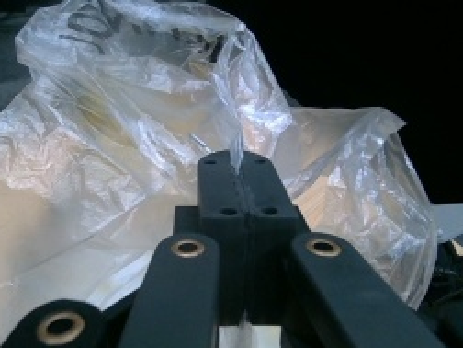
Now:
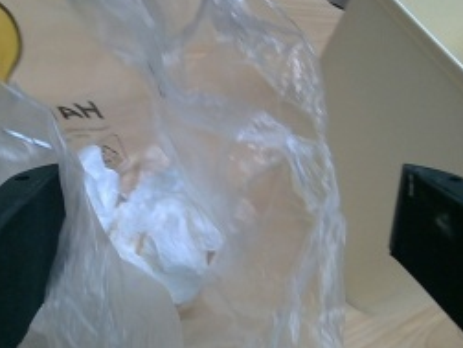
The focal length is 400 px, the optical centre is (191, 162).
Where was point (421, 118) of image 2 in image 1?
out of view
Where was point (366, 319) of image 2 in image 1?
out of view
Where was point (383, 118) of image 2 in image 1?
out of view
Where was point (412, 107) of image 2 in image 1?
out of view
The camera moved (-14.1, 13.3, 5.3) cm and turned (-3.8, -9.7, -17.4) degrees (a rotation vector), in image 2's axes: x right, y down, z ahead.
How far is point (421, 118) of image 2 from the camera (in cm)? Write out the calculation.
In image 1: out of view, so can't triangulate
Depth ≈ 17.5 cm
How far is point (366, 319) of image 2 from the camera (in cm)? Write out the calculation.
In image 1: out of view, so can't triangulate
Depth ≈ 24.1 cm
